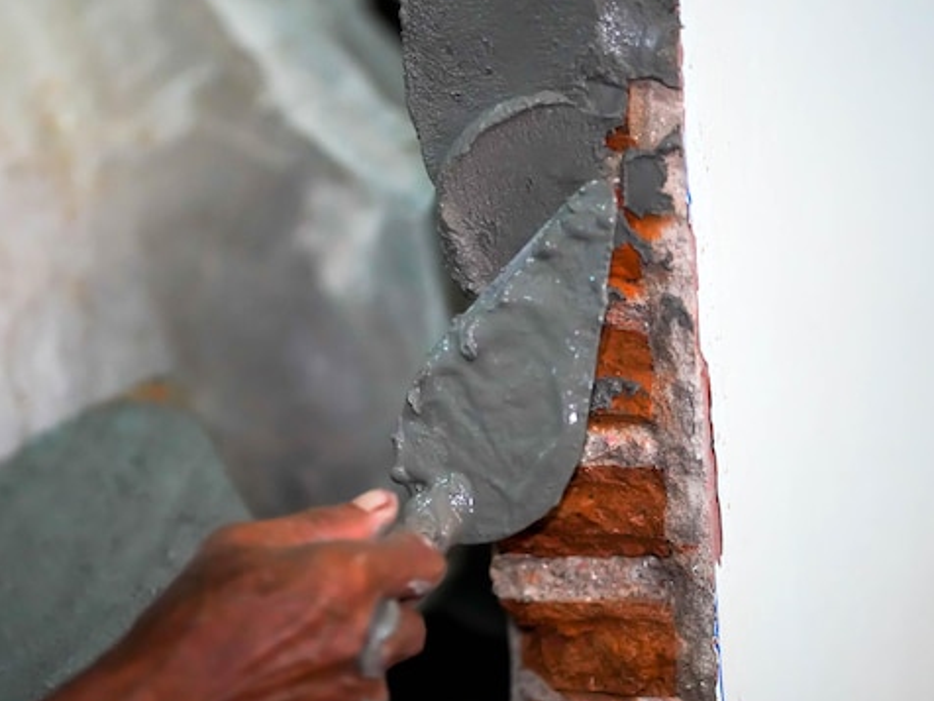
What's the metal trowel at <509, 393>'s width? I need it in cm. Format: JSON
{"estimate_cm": 8.5}
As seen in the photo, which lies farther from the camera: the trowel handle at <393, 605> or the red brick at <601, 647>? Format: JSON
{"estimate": "red brick"}
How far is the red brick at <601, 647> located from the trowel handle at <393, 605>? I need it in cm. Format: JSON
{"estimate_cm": 16.4}
